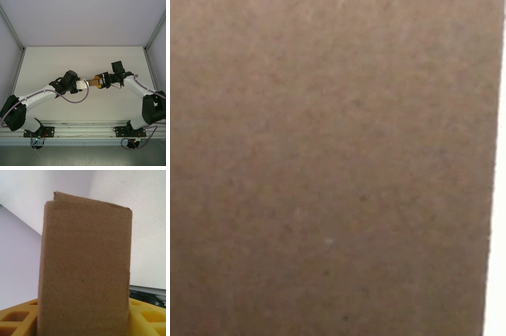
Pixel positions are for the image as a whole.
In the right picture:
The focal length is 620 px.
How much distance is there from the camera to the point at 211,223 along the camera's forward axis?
1.93 inches

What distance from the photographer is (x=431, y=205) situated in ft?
0.17

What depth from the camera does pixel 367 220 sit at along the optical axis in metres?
0.05

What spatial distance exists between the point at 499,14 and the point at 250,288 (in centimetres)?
3.0

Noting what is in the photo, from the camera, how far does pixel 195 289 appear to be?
0.162ft

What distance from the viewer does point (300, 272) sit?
51 millimetres

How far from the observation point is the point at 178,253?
0.160ft

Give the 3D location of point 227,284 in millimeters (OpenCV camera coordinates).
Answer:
(-9, 10, 50)

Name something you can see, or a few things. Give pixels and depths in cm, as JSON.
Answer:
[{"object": "paper box", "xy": [216, 234], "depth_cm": 4.9}]

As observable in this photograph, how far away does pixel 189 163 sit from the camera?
0.05m

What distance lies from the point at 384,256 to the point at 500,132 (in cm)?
17.1

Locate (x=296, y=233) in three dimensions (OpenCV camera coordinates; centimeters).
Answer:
(-0.3, 0.5, 5.1)

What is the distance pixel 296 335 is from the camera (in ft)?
0.17

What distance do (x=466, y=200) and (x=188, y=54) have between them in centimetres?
2.6

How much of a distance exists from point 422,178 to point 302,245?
11 millimetres
